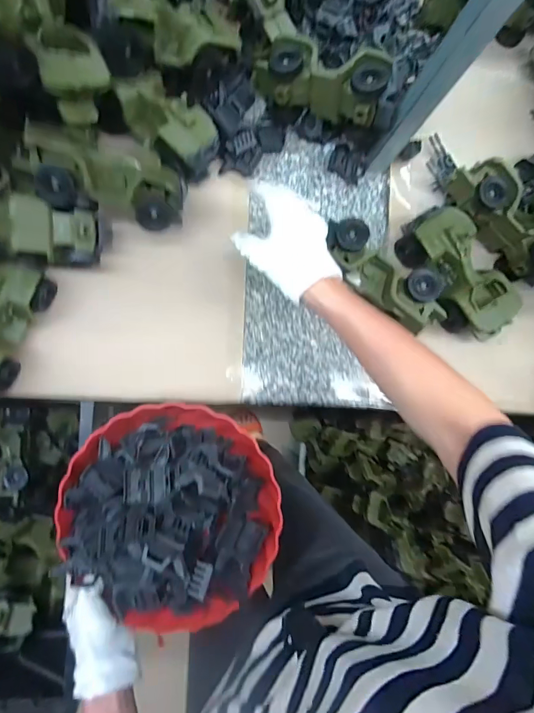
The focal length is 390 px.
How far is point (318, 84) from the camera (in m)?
0.488
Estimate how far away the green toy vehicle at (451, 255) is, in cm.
53.9
